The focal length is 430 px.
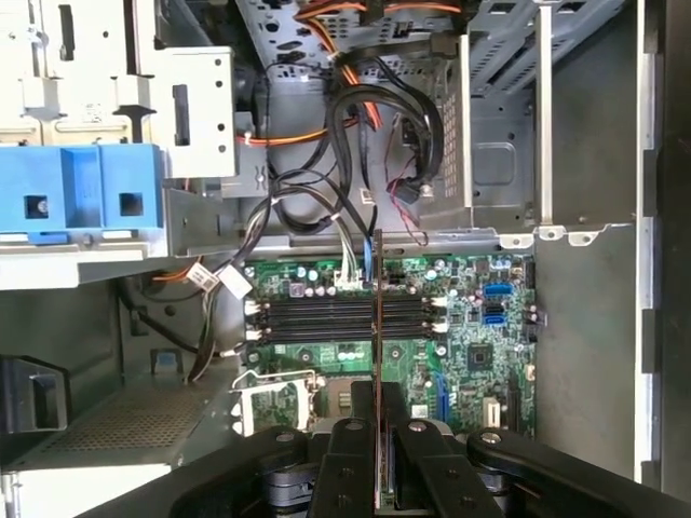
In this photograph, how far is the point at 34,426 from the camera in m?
0.215

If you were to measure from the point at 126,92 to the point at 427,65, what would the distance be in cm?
20.3

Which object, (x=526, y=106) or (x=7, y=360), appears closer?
(x=7, y=360)

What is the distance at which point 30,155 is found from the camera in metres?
0.191

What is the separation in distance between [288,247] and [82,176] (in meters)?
0.179

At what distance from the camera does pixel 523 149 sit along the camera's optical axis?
1.189 feet

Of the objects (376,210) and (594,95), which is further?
(376,210)

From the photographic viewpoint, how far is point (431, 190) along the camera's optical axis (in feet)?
0.969

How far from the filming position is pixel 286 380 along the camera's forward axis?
0.349 metres

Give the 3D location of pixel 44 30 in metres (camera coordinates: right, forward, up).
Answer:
(-0.140, 0.197, 0.108)

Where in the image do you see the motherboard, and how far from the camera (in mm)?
[475,345], 359 mm

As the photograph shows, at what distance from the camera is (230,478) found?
0.093 m

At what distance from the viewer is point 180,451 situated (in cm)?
23.1

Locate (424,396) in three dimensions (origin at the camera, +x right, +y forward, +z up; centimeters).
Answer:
(6.7, 36.2, -11.3)

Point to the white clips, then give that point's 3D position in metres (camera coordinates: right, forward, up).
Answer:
[436, 324], at (0.072, 0.340, -0.048)

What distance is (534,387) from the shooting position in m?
0.364

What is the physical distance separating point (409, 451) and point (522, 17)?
227 millimetres

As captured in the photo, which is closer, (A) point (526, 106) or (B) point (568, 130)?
(B) point (568, 130)

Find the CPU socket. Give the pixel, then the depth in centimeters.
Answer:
[276, 405], 36.0 centimeters

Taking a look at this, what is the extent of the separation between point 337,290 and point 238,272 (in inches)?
3.21
